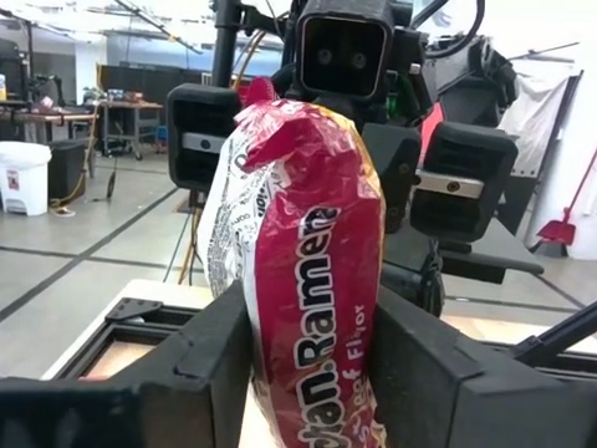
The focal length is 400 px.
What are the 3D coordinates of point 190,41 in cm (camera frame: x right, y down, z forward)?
(-144.5, -243.9, 530.6)

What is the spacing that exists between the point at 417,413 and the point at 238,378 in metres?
0.034

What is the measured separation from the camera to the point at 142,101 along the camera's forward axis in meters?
5.610

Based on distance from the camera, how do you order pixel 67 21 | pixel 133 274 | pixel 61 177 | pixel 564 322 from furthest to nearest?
pixel 67 21, pixel 61 177, pixel 133 274, pixel 564 322

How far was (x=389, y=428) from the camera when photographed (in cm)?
8.6

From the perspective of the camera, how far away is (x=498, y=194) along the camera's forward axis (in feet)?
0.713

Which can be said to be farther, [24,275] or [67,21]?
[67,21]

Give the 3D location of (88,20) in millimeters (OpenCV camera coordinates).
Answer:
(-2783, -2701, 5142)

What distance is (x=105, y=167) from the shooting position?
17.448ft

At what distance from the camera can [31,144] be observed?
337.5 centimetres

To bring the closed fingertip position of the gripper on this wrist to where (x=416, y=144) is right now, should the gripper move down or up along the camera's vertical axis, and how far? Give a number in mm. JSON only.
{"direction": "up", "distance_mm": 59}

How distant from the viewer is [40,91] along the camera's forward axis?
14.484 ft

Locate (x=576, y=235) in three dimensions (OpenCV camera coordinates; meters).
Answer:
(2.647, 0.114, 4.020)

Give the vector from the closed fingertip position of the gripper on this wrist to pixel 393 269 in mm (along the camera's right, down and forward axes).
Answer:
(110, 34, 378)

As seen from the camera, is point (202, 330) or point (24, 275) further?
point (24, 275)

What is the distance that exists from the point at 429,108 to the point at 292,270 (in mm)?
283

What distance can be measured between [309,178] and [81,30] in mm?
6406

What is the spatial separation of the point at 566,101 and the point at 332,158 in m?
4.632

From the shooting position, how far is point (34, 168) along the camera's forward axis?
3.394 metres

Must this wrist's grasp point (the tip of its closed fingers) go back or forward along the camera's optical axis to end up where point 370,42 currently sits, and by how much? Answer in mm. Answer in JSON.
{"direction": "forward", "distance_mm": 104}

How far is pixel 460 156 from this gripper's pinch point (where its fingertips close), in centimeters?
14.9

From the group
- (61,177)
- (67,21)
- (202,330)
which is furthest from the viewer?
(67,21)

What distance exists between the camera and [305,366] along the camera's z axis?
88 millimetres

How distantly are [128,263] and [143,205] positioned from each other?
149.9 centimetres

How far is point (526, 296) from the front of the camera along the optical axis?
313.0 centimetres

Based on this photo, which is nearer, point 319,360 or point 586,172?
point 319,360

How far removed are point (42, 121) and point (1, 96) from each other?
0.399 meters
